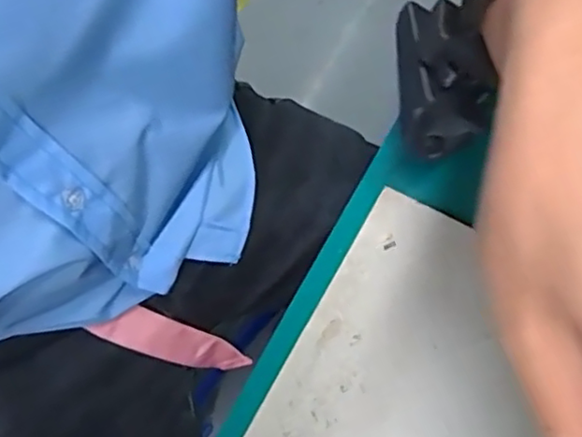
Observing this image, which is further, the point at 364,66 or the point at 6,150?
the point at 364,66

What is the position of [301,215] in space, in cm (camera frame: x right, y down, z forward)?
(0.9, -0.2, 49.3)

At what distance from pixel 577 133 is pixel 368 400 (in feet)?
0.471

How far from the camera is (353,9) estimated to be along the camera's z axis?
117.4cm

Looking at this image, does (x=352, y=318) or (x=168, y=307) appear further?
(x=168, y=307)

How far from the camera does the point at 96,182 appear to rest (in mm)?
364

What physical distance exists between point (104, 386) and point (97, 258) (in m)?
0.131

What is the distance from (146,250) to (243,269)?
0.084 m

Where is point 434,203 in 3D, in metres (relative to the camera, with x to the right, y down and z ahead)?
(0.065, -0.007, 0.276)

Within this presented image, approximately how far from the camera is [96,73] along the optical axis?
0.336 meters

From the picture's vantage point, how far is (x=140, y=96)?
1.191 ft

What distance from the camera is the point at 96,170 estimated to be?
0.361m

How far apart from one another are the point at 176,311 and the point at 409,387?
0.259m

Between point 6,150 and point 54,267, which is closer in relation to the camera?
point 6,150

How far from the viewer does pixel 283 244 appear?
49.6cm

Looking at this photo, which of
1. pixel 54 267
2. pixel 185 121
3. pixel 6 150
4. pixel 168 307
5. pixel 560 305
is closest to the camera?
pixel 560 305

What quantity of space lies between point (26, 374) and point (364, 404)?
295 millimetres

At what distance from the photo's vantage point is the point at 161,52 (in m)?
0.347

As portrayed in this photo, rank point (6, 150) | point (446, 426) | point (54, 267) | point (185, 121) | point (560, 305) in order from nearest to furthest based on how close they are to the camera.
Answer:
1. point (560, 305)
2. point (446, 426)
3. point (6, 150)
4. point (54, 267)
5. point (185, 121)

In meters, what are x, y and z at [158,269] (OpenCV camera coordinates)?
(-0.092, 0.036, 0.444)

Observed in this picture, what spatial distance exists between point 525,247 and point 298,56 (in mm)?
1146

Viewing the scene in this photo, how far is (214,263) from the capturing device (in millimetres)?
483

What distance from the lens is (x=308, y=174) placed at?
19.44 inches
